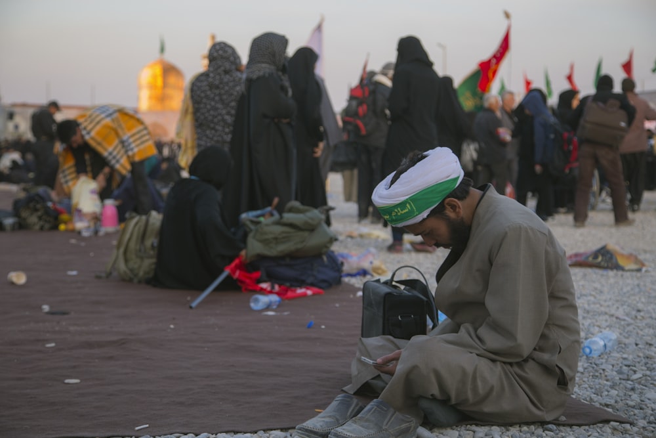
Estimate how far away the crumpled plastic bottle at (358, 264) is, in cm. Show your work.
Endpoints: (336, 256), (376, 251)
True size ≈ 32.9 cm
Size in the image = √((376 - 336)² + (256 - 251)²) = 40 px
Focal length ≈ 790 px
Depth = focal length · true size / size in the image = 790 · 32.9 / 40 = 649.8 cm
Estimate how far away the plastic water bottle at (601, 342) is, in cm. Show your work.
Endpoints: (582, 353), (617, 336)
True size ≈ 20.0 cm
Size in the image = √((617 - 582)² + (353 - 336)²) = 39 px
Depth = focal length · true size / size in the image = 790 · 20.0 / 39 = 405.1 cm
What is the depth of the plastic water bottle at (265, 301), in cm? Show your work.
Endpoints: (249, 302), (280, 302)
True size ≈ 20.7 cm
Size in the image = 280 - 249 = 31 px
Depth = focal length · true size / size in the image = 790 · 20.7 / 31 = 527.5 cm
